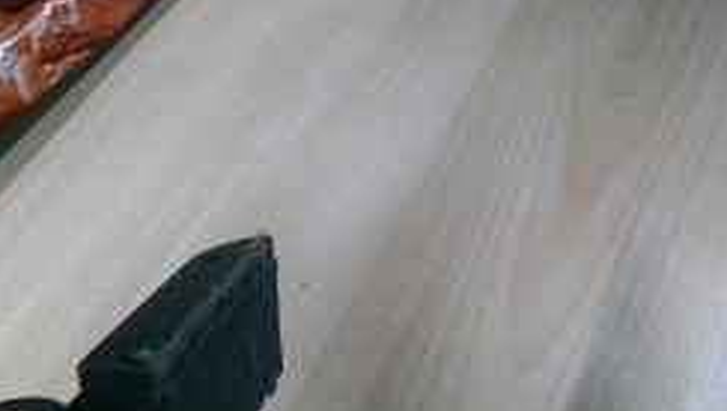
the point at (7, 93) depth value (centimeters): 16.8
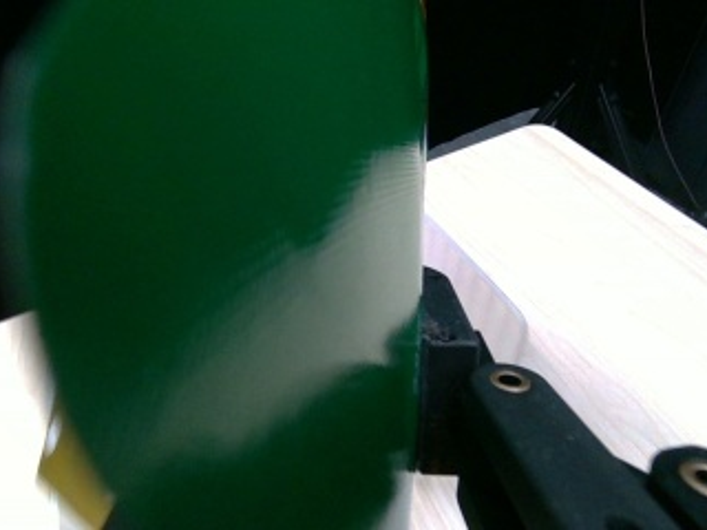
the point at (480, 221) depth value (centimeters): 43.1
